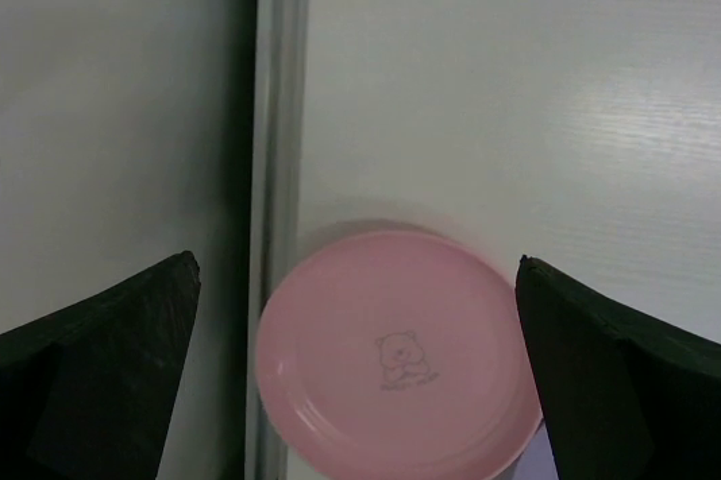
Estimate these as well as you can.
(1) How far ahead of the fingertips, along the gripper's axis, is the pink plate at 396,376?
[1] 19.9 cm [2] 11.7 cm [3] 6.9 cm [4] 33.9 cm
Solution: 3
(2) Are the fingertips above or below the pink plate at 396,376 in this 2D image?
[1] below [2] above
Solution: 2
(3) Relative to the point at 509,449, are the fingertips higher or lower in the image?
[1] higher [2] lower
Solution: 1
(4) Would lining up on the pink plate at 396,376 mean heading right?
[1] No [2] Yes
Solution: 2
